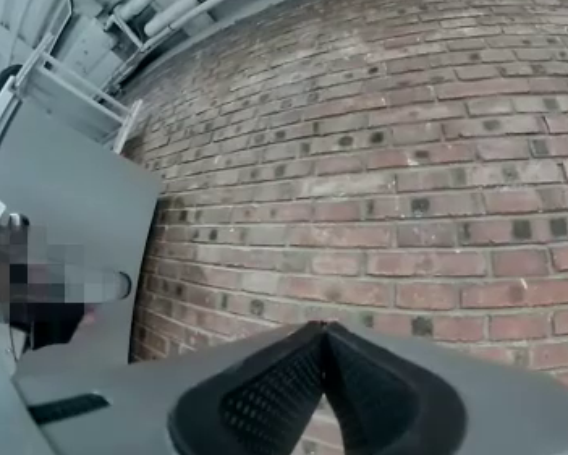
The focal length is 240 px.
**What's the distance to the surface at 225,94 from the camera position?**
I'd estimate 90.3 centimeters.

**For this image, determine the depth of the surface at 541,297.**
The depth is 28.4 centimeters.

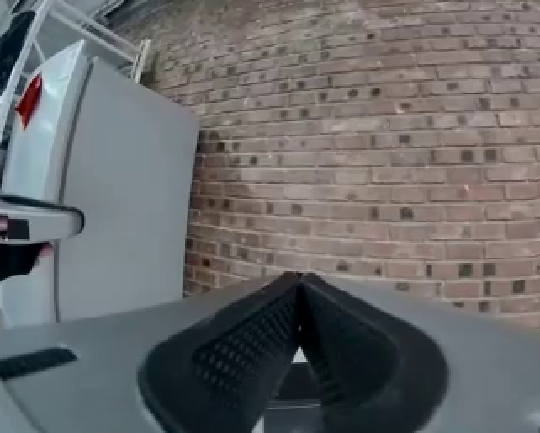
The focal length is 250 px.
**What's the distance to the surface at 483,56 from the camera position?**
I'd estimate 56.5 centimeters.

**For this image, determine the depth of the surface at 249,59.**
The depth is 96.9 centimeters.

